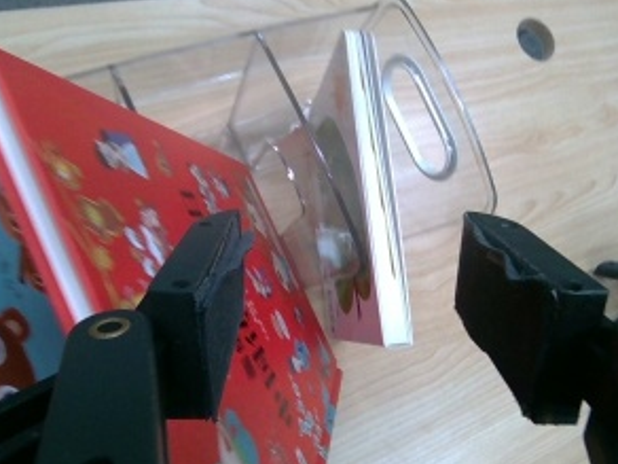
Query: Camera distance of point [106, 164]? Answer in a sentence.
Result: Its depth is about 142 millimeters.
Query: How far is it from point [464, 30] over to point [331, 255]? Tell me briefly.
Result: Roughly 317 millimeters in a straight line.
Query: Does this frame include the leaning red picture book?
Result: yes
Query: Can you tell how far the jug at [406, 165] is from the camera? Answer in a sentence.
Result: This photo doesn't show any jug.
